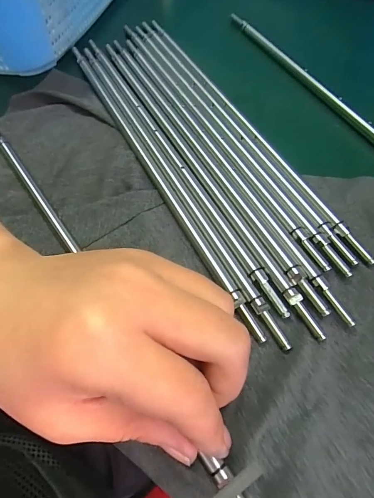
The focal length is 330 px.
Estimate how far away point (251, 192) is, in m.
0.21
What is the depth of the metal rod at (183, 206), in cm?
21.1
